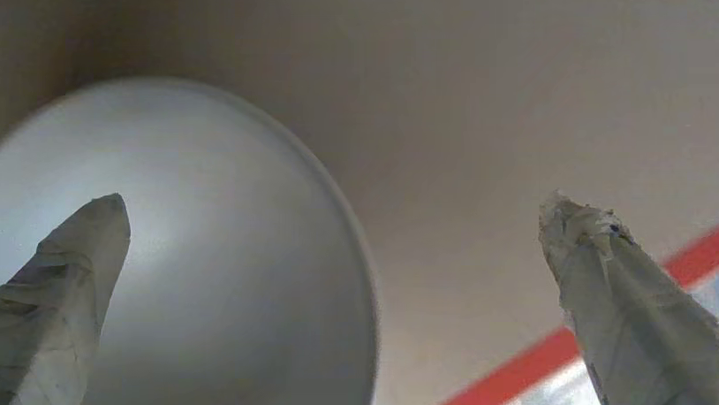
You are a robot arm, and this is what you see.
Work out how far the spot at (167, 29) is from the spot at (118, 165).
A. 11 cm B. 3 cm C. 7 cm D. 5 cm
C. 7 cm
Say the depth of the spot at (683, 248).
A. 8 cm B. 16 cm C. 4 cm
B. 16 cm
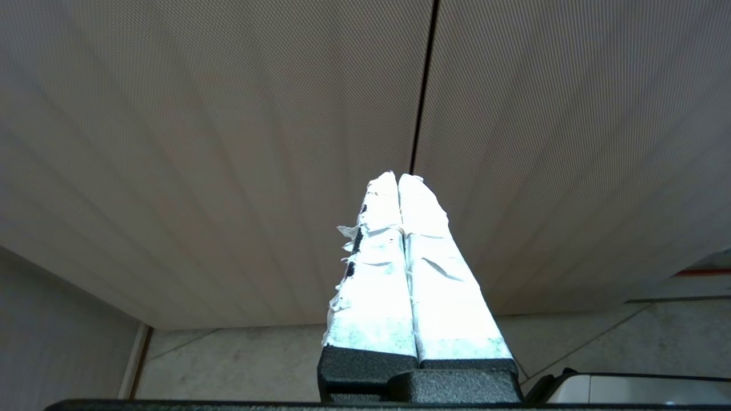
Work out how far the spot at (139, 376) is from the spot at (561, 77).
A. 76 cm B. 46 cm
A. 76 cm
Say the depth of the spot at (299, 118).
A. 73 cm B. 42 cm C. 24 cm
C. 24 cm
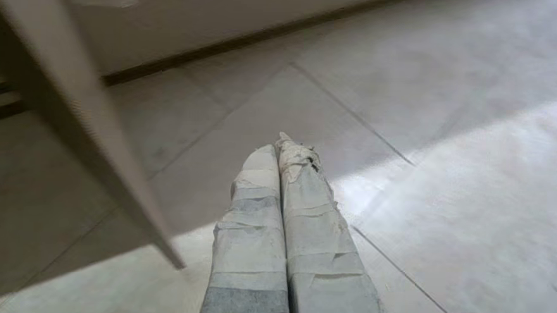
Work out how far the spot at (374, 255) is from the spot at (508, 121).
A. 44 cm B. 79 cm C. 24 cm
A. 44 cm
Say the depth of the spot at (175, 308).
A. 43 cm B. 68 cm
B. 68 cm
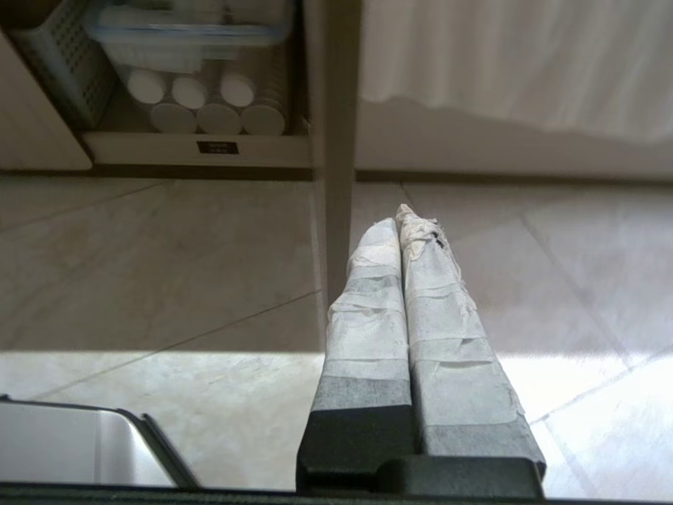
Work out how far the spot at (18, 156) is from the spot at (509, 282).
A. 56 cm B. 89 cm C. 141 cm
B. 89 cm
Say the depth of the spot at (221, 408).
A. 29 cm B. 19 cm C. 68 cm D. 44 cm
C. 68 cm
